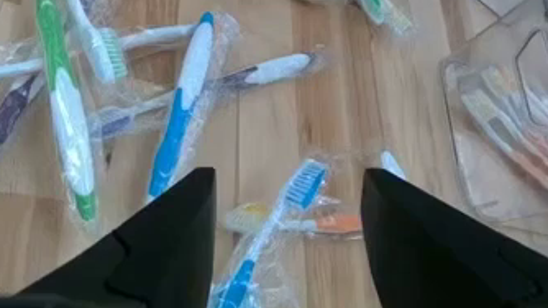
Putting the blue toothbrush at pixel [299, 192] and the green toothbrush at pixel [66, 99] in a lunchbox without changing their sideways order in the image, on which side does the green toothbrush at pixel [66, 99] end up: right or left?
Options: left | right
left
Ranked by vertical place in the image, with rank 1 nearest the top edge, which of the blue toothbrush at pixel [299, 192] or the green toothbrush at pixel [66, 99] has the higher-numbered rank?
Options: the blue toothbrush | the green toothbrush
the blue toothbrush
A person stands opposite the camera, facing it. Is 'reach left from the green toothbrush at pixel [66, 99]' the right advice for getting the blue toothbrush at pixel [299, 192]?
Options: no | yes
yes
